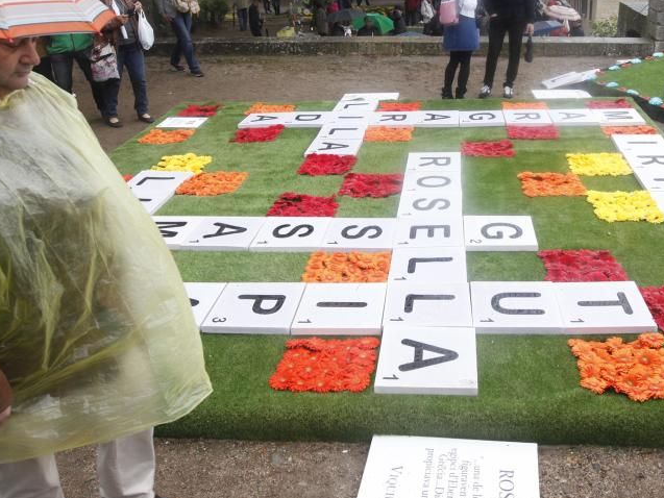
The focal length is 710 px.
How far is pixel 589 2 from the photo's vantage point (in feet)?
163

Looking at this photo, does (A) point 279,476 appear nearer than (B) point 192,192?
Yes

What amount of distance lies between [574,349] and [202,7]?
56.8 feet

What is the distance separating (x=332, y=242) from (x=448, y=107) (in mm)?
3322

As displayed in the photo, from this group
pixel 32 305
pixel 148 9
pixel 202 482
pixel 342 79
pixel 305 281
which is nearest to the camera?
pixel 32 305

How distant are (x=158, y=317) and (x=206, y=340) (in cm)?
155

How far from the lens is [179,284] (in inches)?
83.7

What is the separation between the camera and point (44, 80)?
6.41 ft

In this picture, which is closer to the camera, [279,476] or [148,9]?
[279,476]

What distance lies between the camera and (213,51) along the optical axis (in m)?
10.9

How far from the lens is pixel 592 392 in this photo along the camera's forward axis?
2.99 metres

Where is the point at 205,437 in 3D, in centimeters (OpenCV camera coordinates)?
(-54, 80, 305)

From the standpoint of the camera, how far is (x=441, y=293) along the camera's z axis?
12.4 feet

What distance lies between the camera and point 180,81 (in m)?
9.44

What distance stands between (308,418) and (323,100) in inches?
223

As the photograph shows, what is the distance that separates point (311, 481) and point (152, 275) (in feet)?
3.98

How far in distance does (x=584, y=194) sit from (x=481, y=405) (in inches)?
102

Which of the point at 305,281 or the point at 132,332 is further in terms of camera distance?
the point at 305,281

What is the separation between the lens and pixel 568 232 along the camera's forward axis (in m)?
4.50

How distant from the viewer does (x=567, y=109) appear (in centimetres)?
691

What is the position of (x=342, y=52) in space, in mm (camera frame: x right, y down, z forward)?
(156, -2968, 10612)

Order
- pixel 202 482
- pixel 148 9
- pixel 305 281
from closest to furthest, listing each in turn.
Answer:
pixel 202 482, pixel 305 281, pixel 148 9

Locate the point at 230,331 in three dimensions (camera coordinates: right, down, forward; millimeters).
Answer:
(-513, 417, 3610)
